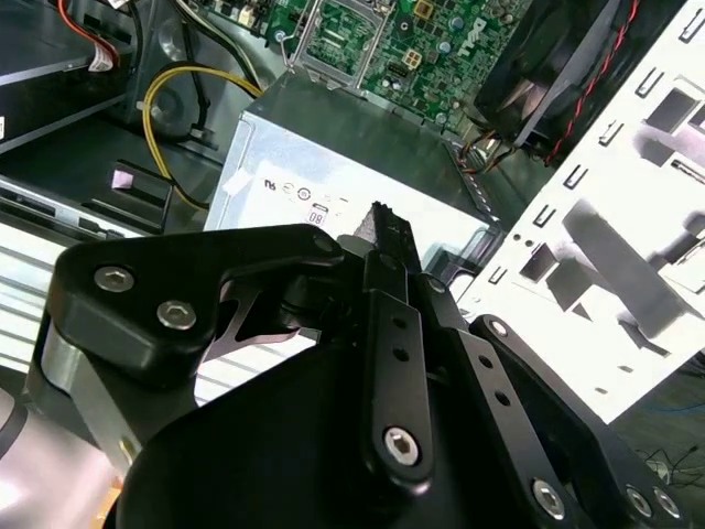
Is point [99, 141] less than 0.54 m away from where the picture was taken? yep
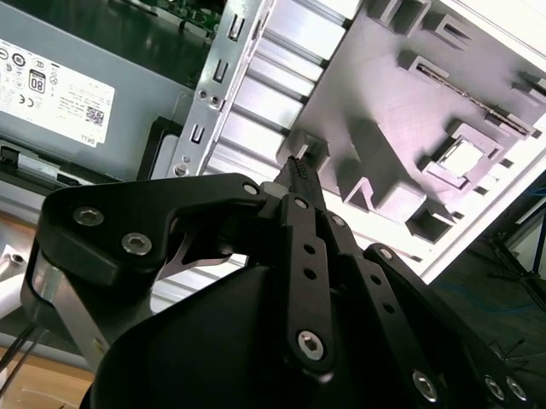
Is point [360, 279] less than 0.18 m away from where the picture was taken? yep
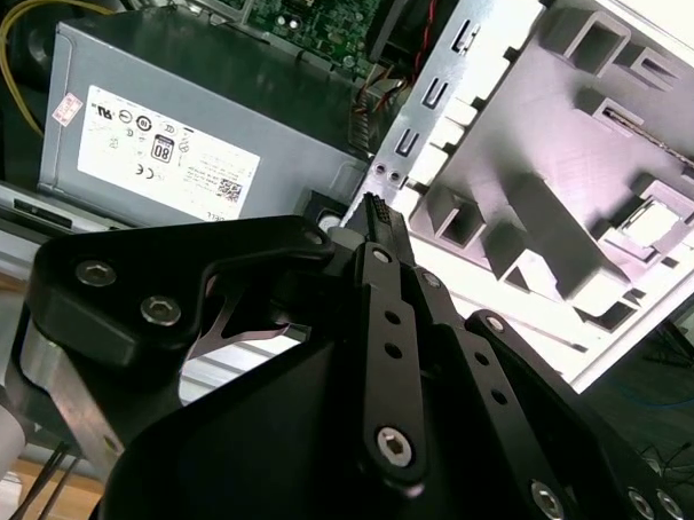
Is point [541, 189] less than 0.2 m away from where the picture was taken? nope
